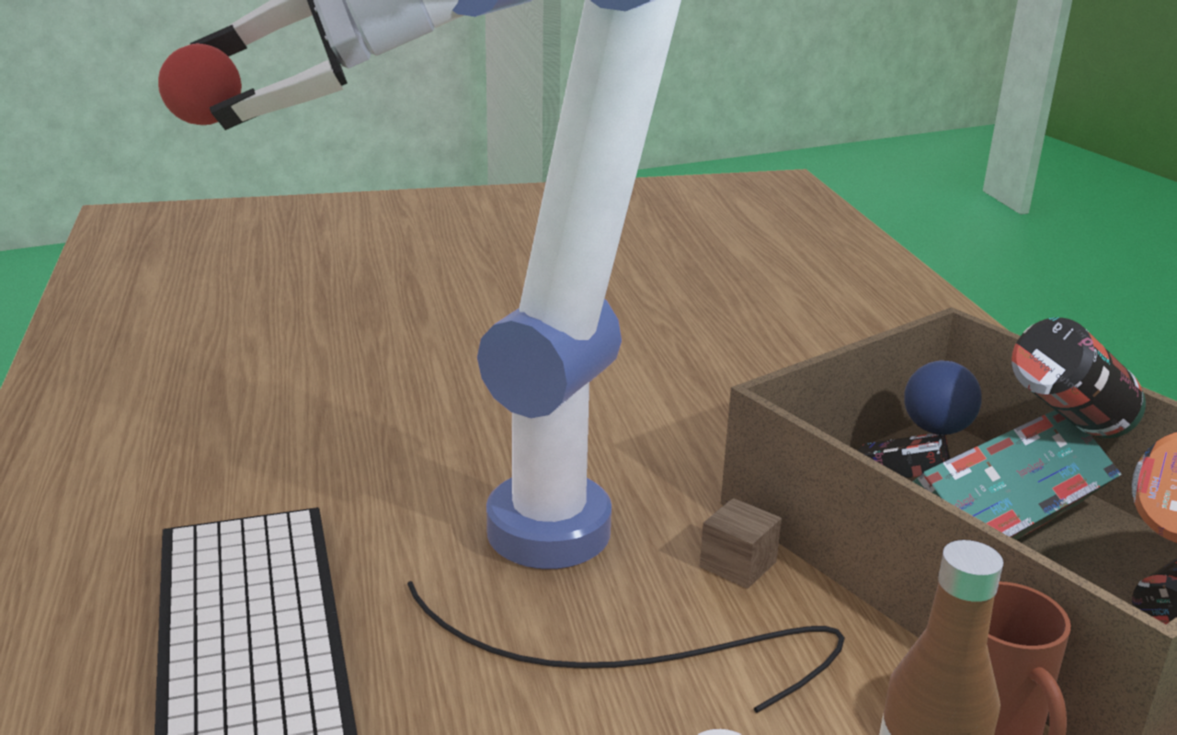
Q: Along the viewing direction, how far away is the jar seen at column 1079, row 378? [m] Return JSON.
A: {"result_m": 0.907}
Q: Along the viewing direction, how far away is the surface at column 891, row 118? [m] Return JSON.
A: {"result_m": 4.378}
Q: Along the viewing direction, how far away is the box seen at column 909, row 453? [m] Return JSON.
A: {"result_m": 1.005}
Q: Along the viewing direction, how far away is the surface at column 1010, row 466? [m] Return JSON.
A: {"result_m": 0.974}
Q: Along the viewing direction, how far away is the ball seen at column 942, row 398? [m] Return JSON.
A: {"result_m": 1.026}
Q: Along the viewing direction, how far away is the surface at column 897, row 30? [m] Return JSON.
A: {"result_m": 4.219}
